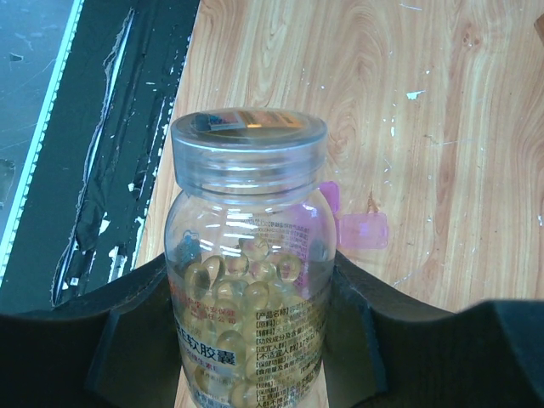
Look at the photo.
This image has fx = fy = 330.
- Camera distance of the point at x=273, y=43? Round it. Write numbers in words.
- Thirty-three centimetres.
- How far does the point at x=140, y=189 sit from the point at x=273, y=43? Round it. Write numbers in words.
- Nineteen centimetres.
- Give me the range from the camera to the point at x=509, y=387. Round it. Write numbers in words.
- Three centimetres.
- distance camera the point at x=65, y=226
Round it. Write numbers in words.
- Thirty centimetres.
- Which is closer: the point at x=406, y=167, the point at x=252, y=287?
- The point at x=252, y=287.
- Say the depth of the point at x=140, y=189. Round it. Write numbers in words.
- Thirty-one centimetres.
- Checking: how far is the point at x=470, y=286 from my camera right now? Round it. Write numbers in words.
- Twenty-nine centimetres.
